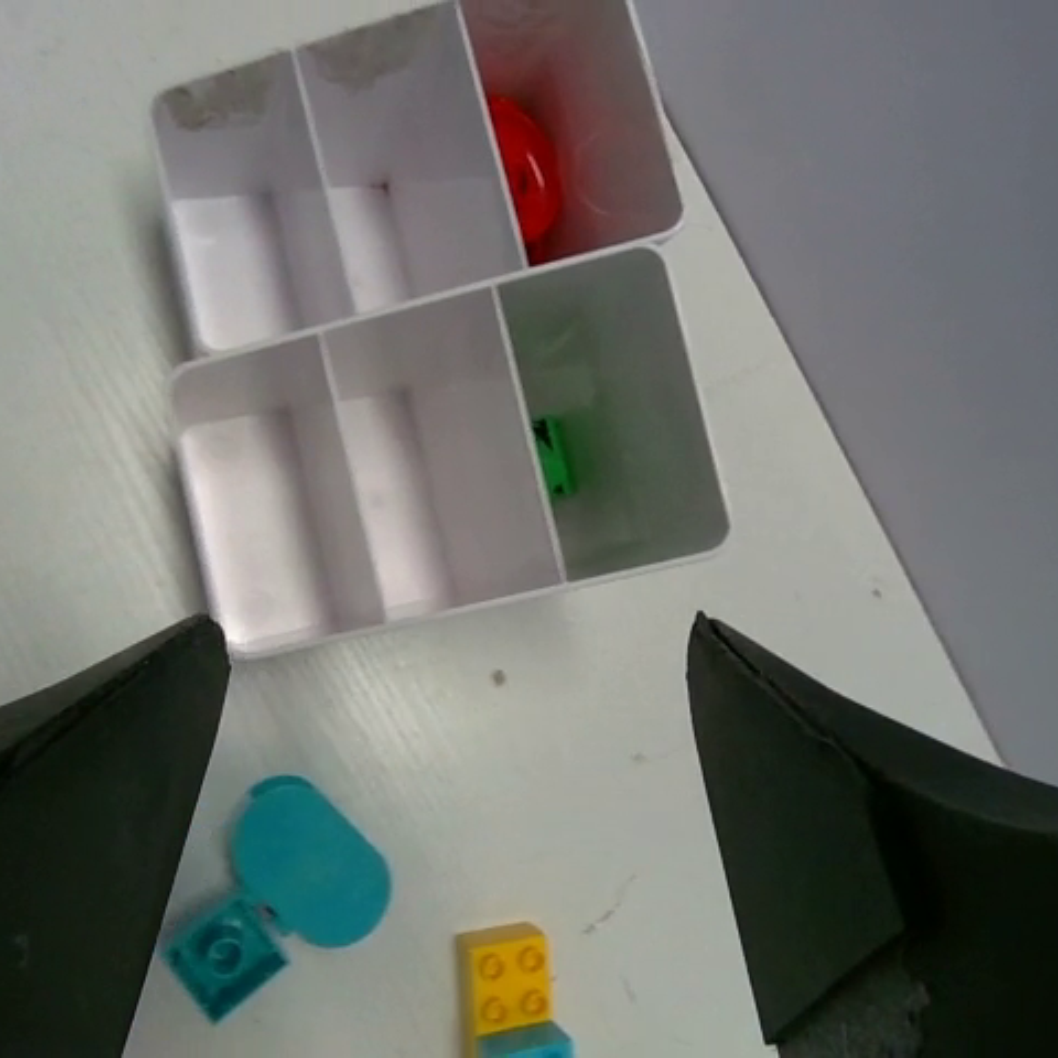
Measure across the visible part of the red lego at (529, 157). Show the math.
Physical size: about 5.2 cm
Endpoints: (515, 100), (551, 243)
Apparent size = sqrt((551 - 515)^2 + (243 - 100)^2) = 147 px
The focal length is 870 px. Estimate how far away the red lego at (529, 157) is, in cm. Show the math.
Distance = focal length * physical size / apparent size = 870 * 5.2 / 147 = 30.8 cm
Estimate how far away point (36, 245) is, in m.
0.330
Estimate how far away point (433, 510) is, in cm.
36.0
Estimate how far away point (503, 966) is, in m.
0.330
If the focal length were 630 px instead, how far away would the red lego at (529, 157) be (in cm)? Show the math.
Distance = focal length * physical size / apparent size = 630 * 5.2 / 147 = 22.3 cm
